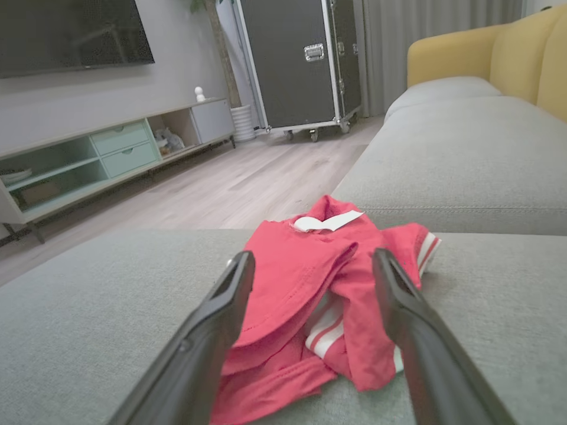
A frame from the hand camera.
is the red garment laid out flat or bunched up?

It's bunched up in a loose, crumpled pile.

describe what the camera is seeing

A gripper is reaching toward a red piece of clothing with white stripes on a grey cushioned surface, with a yellow and grey sofa, a low cabinet, a wall-mounted screen and a black wheeled case in a living room.

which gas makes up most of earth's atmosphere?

Nitrogen

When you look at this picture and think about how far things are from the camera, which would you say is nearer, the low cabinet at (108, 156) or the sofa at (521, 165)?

The sofa

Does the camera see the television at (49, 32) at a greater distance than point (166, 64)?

Nope

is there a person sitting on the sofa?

No, nobody's on it.

